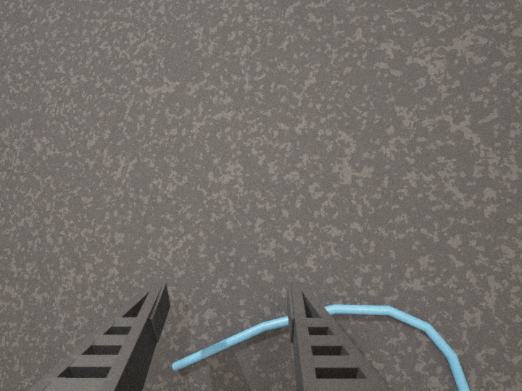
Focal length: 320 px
Q1. What is the separation between the fingertips and the point at 47,24?
A1. about 18.0 cm

Q2. Sideways, where's the point at 240,307 compared to the fingertips?
A2. right by 0.3 cm

Q3. Going by the picture from the wrist, should the gripper shift up or shift down to point at the point at 240,307?
A3. down

